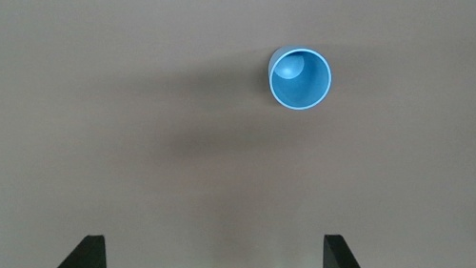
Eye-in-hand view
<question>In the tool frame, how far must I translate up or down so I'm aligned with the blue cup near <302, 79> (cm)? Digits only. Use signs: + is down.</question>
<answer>-6.3</answer>
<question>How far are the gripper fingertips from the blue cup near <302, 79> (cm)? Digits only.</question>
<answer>40.5</answer>
